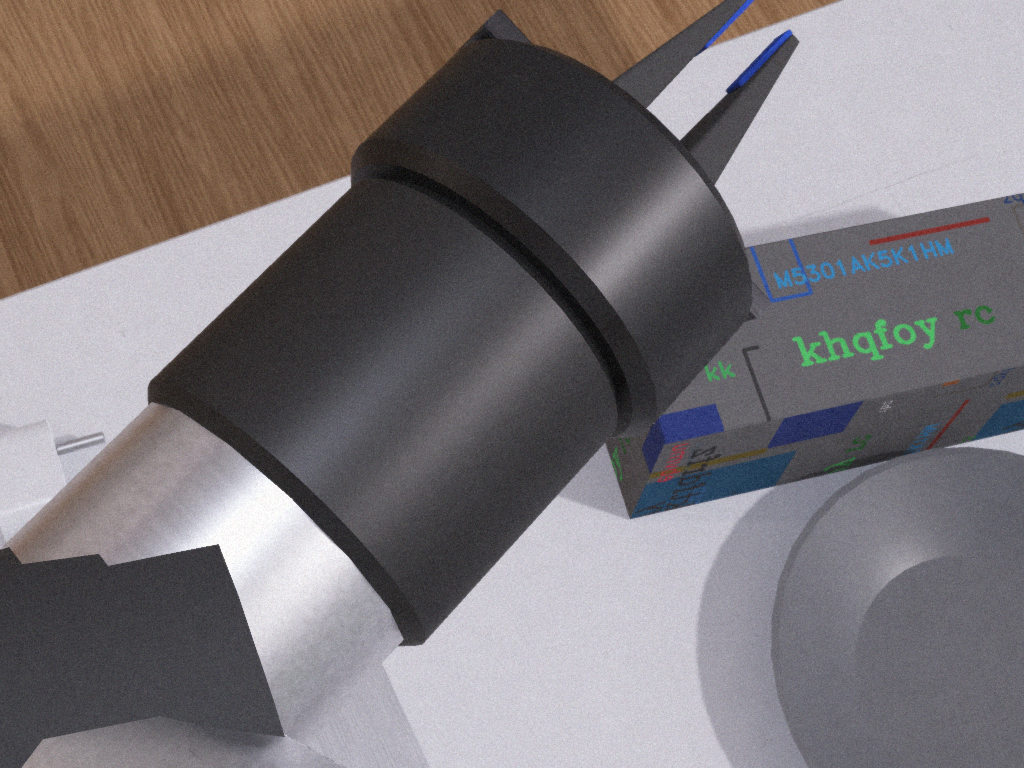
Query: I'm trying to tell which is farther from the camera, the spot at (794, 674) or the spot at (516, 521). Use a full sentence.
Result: From the camera's viewpoint, the farther of the spot at (794, 674) and the spot at (516, 521) is the spot at (794, 674).
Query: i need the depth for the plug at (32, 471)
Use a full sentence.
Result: The z-distance from the camera to the plug at (32, 471) is 62 cm.
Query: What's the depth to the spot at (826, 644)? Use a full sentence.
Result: The z-distance from the camera to the spot at (826, 644) is 64 cm.
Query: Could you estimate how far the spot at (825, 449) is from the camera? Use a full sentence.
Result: The z-distance from the camera to the spot at (825, 449) is 65 cm.
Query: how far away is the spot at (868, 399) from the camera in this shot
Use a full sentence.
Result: The range from the camera to the spot at (868, 399) is 61 cm.
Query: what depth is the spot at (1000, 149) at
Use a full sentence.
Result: The distance from the camera to the spot at (1000, 149) is 76 cm.
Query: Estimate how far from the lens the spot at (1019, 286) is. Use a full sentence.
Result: From where the picture was taken, the spot at (1019, 286) is about 64 cm away.
